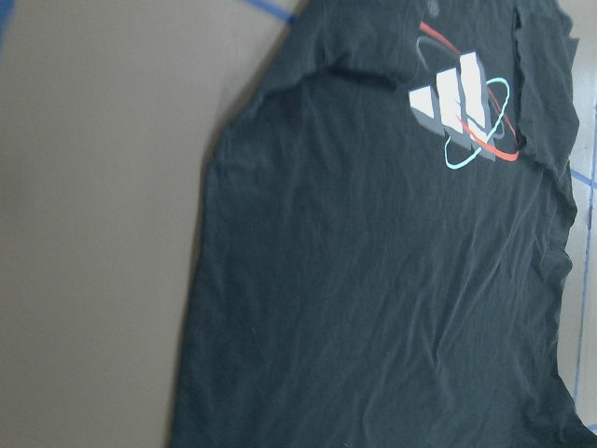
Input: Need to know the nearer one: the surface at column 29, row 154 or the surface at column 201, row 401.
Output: Pretty sure it's the surface at column 29, row 154.
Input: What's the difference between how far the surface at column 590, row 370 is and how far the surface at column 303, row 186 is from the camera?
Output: The surface at column 590, row 370 is farther by 13.7 inches.
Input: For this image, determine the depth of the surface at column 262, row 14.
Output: The depth is 12.8 inches.
